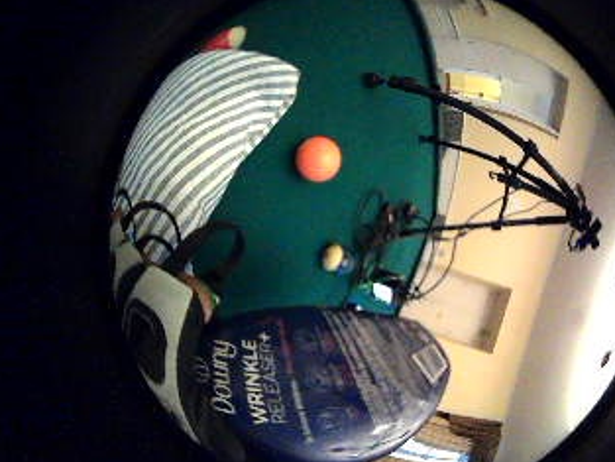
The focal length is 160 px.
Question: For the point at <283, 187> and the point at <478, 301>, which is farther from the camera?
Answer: point at <478, 301>

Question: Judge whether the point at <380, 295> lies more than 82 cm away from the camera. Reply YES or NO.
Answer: NO

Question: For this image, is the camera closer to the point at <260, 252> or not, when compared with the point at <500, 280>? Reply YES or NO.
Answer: YES

